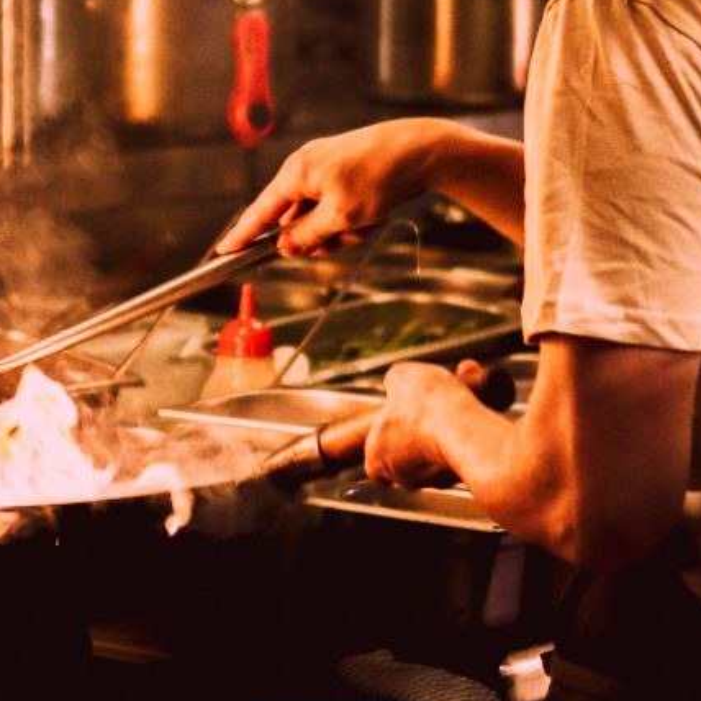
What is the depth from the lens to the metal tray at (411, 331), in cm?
361.3
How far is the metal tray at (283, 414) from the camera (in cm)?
312.5
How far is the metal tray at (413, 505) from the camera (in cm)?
277.0
